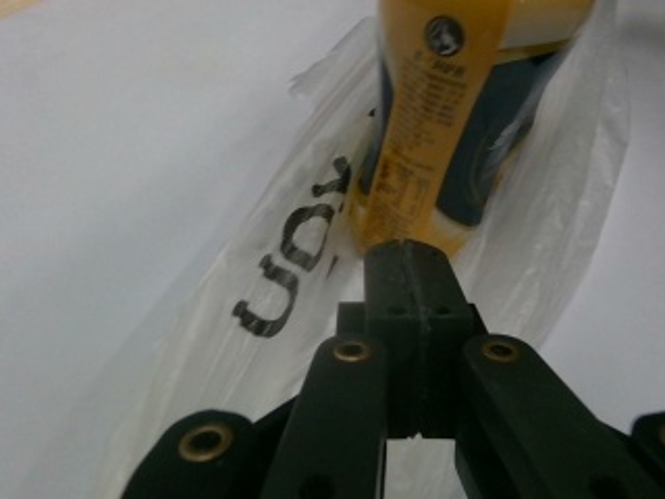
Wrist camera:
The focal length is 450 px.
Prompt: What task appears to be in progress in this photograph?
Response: A gripper appears to be approaching a container that rests on a plastic bag, possibly to grasp it.

Prompt: How far away from the viewer does the spot at (x=323, y=217) sit?
Response: 221 millimeters

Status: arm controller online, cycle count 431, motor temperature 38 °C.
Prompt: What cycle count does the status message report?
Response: The status message reports a cycle count of 431.

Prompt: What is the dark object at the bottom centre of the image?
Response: A black robotic gripper

Prompt: For my depth test, please say which of the orange bottle @ (x=437, y=115) and the spot at (x=127, y=181) is the farther object.
Response: The spot at (x=127, y=181)

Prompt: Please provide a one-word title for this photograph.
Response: Reaching

Prompt: Give me the range from the camera to the spot at (x=80, y=468).
Response: 157 millimeters

